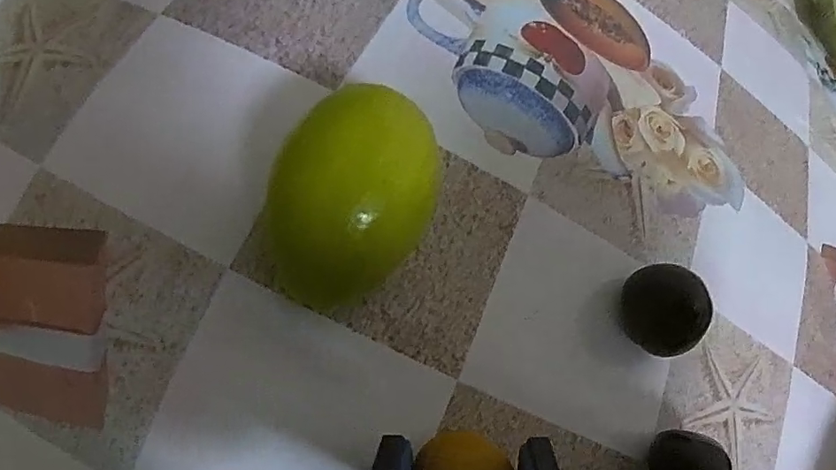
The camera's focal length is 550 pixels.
[INFO] gripper opening for the green fruit seen at 354,186 (inches): 1.5
[INFO] length of the green fruit seen at 354,186 (inches): 2.1
[INFO] the green fruit seen at 354,186 z-depth (inches): 4.4
